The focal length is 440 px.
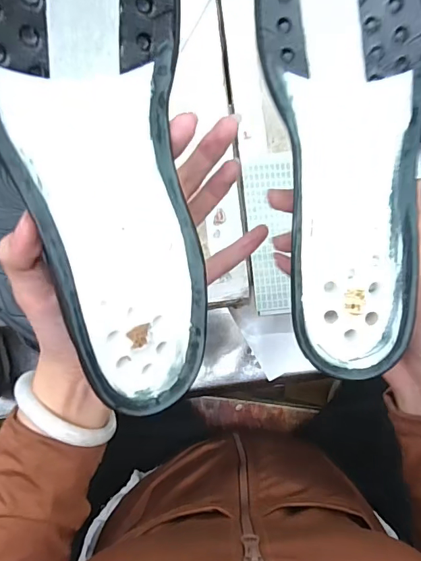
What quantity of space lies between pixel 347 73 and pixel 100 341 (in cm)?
19.7

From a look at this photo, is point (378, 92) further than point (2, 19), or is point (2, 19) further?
point (378, 92)

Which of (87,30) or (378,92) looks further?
(378,92)

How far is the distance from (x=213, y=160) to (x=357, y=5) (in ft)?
0.37

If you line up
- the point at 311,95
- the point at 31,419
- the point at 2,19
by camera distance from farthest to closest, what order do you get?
the point at 31,419
the point at 311,95
the point at 2,19

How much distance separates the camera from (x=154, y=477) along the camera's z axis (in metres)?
0.45

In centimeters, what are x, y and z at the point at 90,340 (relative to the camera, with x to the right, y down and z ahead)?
(-5.6, 3.0, 21.8)

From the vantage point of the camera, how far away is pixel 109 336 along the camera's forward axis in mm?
226

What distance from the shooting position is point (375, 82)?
0.25 meters

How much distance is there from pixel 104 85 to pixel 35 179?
5.6cm

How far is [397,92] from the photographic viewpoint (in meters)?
0.24

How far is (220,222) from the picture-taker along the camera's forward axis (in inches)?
16.14

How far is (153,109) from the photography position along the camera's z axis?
0.23 meters

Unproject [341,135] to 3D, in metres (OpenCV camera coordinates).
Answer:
(0.074, -0.080, 0.248)

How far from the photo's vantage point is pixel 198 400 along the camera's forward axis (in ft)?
2.11

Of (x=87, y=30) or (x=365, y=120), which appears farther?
(x=365, y=120)

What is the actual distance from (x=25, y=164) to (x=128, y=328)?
8.6cm

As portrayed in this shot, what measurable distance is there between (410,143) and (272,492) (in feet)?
0.89

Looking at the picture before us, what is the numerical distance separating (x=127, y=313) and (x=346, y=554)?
178 mm

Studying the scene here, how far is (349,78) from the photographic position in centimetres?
25.1

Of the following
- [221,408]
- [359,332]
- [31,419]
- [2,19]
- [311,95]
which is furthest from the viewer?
[221,408]

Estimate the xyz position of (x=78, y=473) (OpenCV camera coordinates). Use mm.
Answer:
(-90, 135, 312)

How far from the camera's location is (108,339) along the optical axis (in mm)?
226
